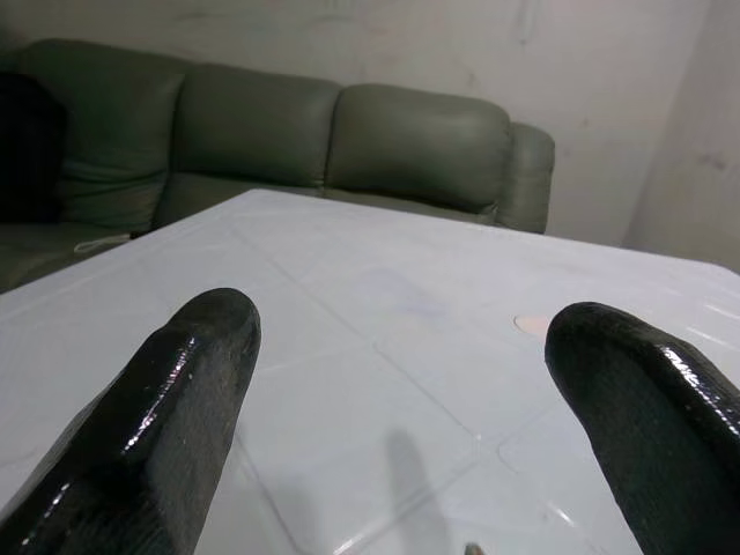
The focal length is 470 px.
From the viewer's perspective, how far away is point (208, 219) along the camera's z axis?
561 mm

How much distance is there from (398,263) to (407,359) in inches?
8.37

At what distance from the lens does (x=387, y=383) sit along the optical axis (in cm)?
28.1

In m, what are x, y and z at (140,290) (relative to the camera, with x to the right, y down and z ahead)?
(-0.174, 0.014, 0.346)

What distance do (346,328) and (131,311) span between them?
5.75 inches

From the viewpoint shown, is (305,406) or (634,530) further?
(305,406)

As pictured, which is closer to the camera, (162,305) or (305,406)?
(305,406)

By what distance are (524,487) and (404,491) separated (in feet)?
0.19

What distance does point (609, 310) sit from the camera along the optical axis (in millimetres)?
89

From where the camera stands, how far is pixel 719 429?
2.37 inches

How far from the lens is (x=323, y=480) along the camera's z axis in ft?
0.65

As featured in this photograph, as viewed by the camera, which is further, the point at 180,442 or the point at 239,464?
the point at 239,464

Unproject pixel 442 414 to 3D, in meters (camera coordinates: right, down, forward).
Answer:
(0.037, 0.078, 0.259)

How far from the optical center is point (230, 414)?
85 mm

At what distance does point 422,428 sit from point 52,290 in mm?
270

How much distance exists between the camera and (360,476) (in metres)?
0.20

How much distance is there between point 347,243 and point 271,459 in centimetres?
36.7

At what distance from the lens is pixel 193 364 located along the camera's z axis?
6.9cm

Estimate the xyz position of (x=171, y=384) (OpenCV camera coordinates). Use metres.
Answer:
(-0.028, 0.015, 0.064)

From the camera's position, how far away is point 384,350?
0.32m

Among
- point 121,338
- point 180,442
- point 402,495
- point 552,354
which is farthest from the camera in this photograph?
point 121,338

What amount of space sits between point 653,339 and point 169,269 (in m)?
0.38

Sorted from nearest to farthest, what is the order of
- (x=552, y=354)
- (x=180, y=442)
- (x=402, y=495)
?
(x=180, y=442), (x=552, y=354), (x=402, y=495)
